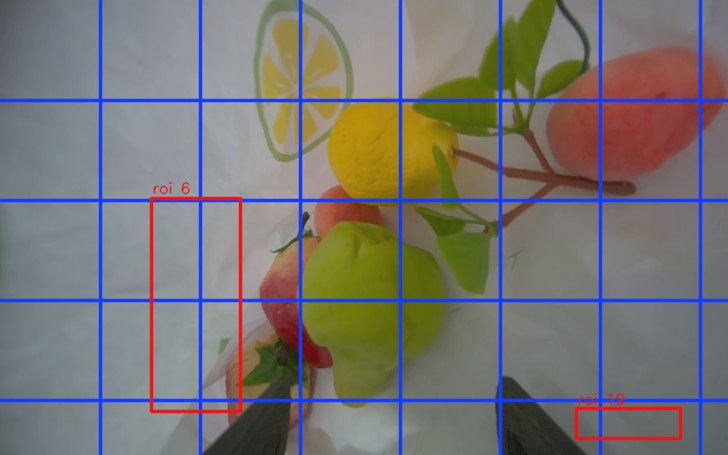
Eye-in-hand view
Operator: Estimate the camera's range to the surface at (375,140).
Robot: 10.8cm.
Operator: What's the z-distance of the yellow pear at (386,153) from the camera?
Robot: 10.7cm.
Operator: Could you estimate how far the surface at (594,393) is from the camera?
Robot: 9.3cm.
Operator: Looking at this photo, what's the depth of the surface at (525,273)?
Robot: 11.2cm.
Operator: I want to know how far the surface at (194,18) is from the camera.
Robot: 27.0cm.
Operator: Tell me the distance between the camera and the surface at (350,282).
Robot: 9.4cm.
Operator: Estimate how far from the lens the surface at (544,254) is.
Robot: 11.0cm.
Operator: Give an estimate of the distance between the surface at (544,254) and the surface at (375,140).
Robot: 8.4cm.
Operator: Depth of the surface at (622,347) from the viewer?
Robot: 9.1cm.
